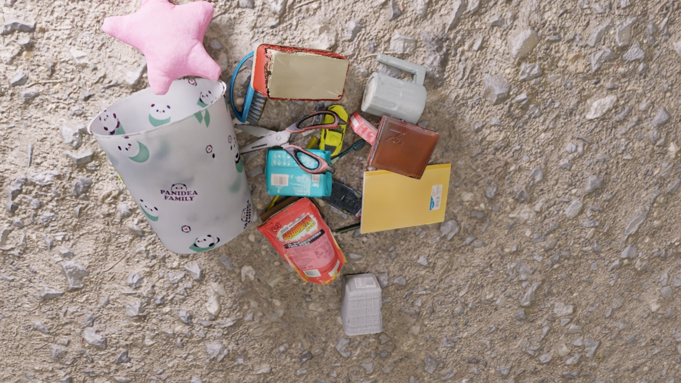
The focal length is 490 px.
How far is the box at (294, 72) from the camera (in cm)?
86.5
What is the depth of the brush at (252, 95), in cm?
90.0
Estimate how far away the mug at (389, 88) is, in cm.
94.6
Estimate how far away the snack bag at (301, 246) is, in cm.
103.1
